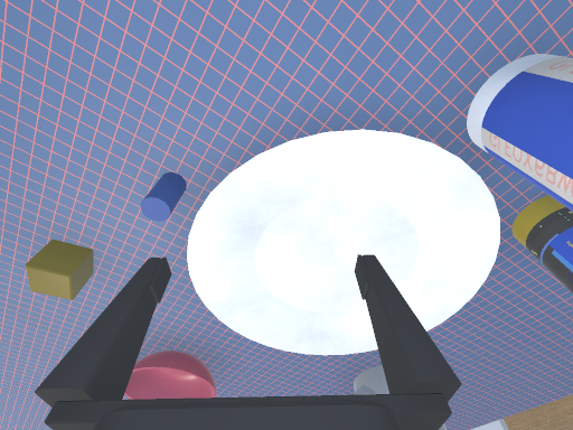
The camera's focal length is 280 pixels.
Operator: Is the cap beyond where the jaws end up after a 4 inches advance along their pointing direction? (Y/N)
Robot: N
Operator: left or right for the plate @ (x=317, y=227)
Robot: Right
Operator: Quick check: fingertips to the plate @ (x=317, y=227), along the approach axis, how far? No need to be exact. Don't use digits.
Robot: Two inches
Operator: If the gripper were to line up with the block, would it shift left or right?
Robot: Left
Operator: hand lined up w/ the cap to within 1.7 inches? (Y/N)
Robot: N
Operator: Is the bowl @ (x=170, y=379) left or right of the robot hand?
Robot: Left
